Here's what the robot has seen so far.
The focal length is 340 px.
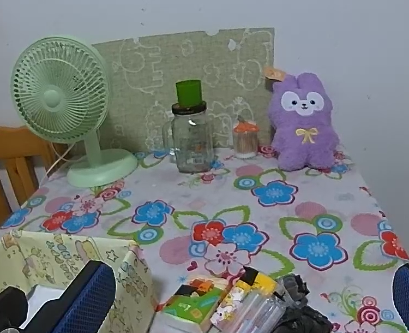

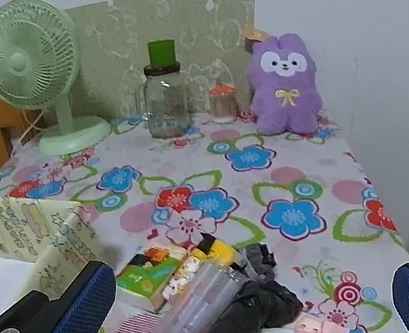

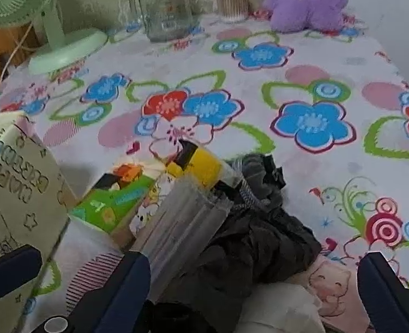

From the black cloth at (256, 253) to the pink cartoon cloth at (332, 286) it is 6.0 centimeters.
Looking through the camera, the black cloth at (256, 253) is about 15.4 centimeters away.
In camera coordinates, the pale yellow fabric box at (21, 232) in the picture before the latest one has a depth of 33.3 centimeters.
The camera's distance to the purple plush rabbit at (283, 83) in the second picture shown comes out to 60.5 centimeters.
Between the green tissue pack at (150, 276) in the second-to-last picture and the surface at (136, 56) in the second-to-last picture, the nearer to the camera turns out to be the green tissue pack at (150, 276) in the second-to-last picture.
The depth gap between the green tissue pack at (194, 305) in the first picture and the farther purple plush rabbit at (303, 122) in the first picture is 30.9 centimeters.
